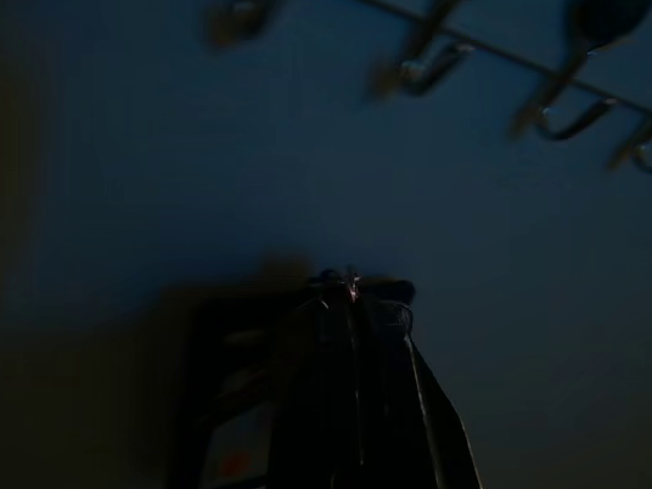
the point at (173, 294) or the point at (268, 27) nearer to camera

The point at (268, 27) is the nearer one.

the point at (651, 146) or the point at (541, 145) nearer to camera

The point at (541, 145) is the nearer one.

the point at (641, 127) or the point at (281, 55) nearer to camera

The point at (281, 55) is the nearer one.

